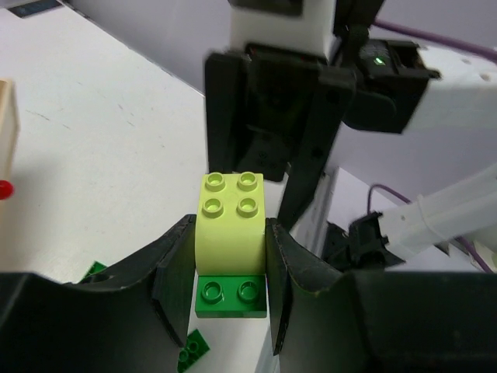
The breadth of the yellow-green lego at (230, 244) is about 31 millimeters.
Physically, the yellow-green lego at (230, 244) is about 49 millimeters in length.
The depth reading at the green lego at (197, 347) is 377 millimeters.
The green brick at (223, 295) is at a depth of 133 millimeters.
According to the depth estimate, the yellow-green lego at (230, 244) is 134 millimeters from the camera.
